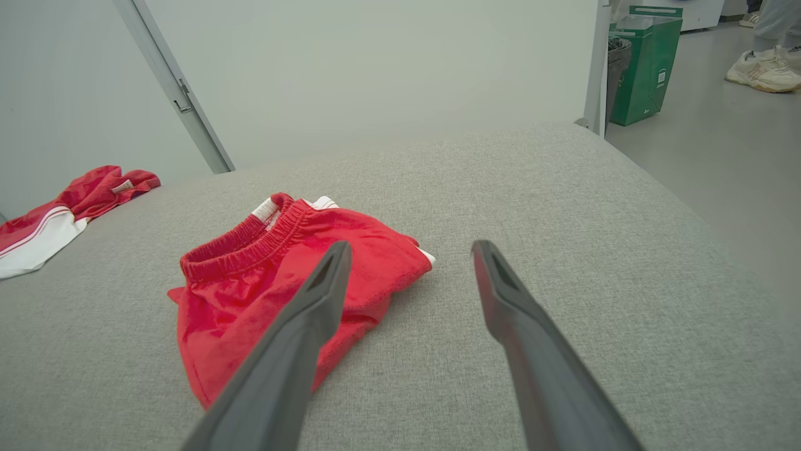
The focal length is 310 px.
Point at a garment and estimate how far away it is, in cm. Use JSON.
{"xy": [248, 270], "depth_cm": 23.0}
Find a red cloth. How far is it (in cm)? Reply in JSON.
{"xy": [90, 198], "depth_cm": 47.7}
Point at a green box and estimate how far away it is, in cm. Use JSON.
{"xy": [649, 27], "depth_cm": 104.0}
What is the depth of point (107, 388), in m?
0.23
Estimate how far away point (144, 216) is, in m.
0.42
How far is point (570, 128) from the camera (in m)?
0.42
